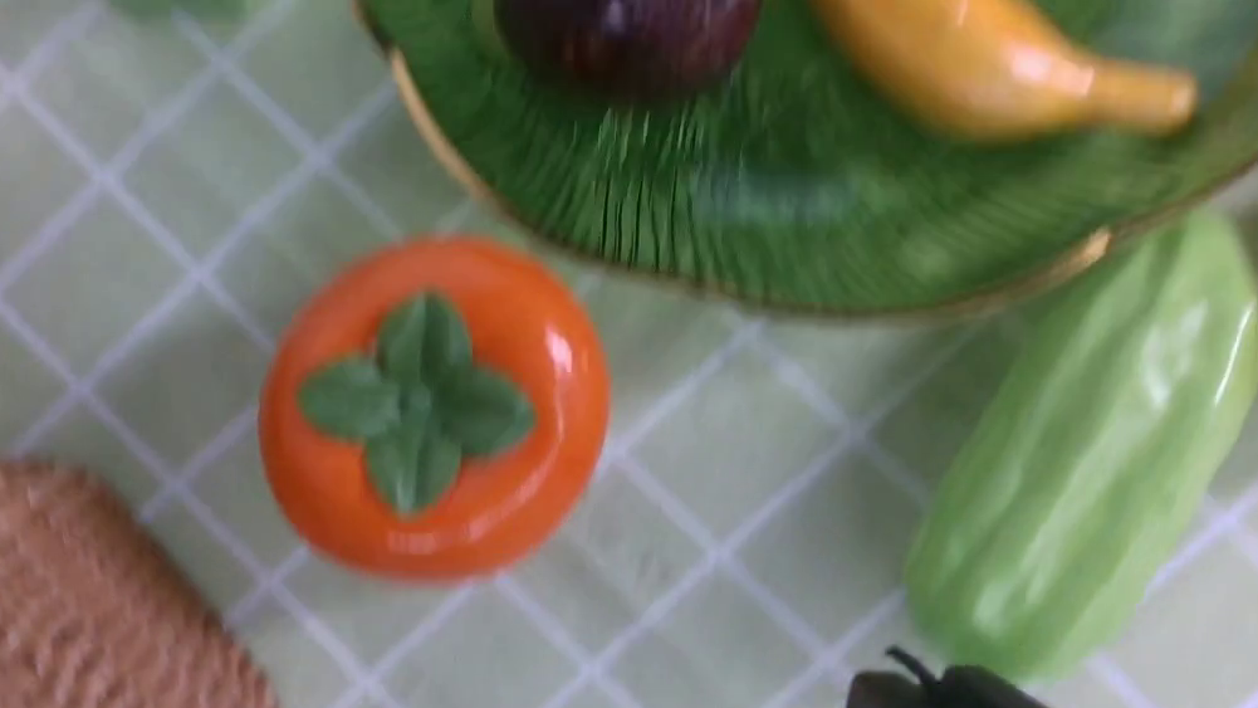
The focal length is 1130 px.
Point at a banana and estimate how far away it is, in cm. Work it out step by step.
Position in the image: (972, 60)
Edges: (860, 71), (1184, 71)
Size in pixels = 1184 - 860 = 324 px
Actual size: about 7.5 cm
Distance = focal length * actual size / size in pixels = 1130 * 7.5 / 324 = 26.2 cm
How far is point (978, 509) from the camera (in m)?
0.253
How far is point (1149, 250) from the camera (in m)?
0.253
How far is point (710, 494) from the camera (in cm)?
29.7
